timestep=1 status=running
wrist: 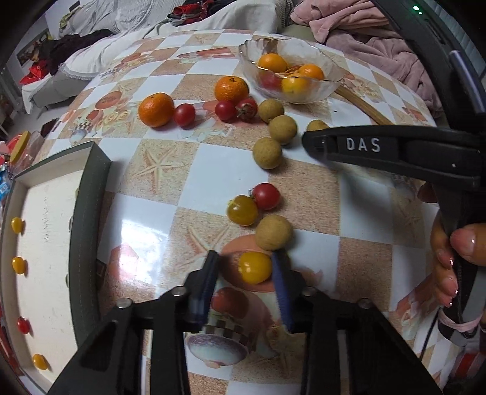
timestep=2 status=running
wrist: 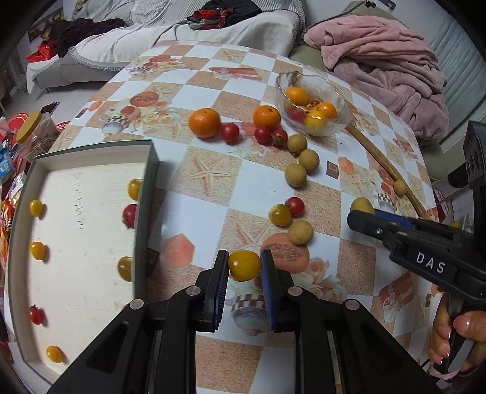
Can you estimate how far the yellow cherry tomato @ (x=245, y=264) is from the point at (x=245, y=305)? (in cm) 6.9 cm
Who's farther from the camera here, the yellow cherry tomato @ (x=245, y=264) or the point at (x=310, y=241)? The point at (x=310, y=241)
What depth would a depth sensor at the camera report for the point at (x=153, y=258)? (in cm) 15.6 cm
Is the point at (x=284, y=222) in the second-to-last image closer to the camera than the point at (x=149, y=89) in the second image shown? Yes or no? Yes
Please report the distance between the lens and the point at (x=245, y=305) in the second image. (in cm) 15.4 cm
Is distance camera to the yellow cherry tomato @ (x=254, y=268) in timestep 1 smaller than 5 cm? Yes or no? No
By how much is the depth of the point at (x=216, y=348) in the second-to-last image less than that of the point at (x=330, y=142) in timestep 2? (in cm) 15.0 cm
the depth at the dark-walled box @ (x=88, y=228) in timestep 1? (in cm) 11.5 cm
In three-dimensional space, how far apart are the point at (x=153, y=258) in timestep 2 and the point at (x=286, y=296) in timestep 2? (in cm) 13.2 cm
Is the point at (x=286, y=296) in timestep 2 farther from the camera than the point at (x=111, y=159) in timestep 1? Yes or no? No
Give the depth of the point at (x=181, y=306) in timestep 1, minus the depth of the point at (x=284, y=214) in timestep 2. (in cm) -10.4 cm
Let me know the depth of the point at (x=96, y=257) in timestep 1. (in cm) 12.0 cm
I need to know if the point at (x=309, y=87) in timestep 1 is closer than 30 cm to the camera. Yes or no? Yes
